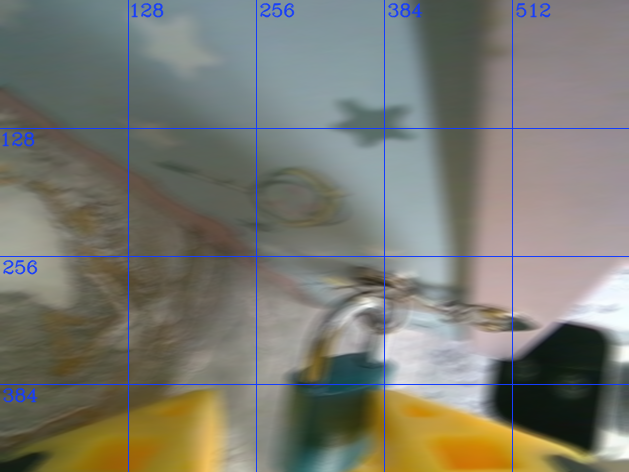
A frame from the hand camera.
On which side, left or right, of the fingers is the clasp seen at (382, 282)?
right
